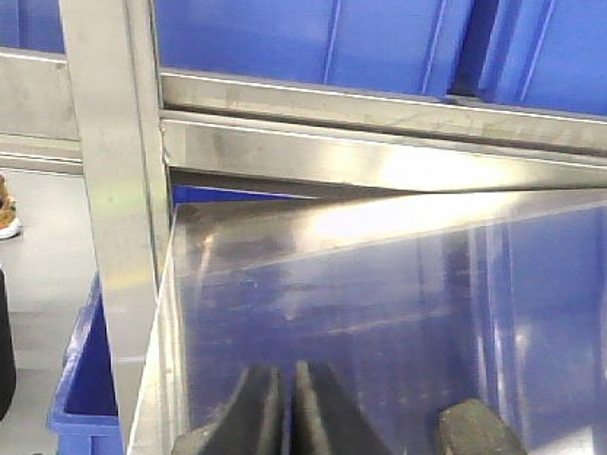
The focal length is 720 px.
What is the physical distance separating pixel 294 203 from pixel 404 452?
296mm

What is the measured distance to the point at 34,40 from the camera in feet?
2.11

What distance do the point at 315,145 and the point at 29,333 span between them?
4.700 feet

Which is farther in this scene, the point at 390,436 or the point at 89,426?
the point at 89,426

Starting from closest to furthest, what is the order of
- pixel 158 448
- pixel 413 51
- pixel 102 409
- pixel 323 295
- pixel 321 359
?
pixel 158 448 → pixel 321 359 → pixel 323 295 → pixel 413 51 → pixel 102 409

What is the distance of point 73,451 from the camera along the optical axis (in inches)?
31.42

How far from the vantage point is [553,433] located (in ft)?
1.14

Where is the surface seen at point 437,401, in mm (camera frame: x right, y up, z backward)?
(67, -89, -370)

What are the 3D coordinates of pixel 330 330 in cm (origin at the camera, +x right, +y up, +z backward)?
(1.6, -6.2, -43.2)

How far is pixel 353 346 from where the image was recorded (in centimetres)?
41.6

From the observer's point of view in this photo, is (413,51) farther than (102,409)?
No

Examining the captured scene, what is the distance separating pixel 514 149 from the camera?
2.151 ft

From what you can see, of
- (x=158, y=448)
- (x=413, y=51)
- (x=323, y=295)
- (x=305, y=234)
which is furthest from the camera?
(x=413, y=51)

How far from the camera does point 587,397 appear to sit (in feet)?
1.23

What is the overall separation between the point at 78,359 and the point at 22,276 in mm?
1255

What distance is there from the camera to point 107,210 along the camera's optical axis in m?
0.60

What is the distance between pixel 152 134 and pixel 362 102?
185 millimetres

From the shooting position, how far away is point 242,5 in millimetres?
671

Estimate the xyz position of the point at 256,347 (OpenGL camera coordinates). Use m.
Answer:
(-0.028, -0.069, -0.415)

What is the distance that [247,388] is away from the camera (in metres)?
0.11

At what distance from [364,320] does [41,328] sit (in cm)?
157.2

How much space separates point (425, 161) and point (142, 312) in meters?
0.28
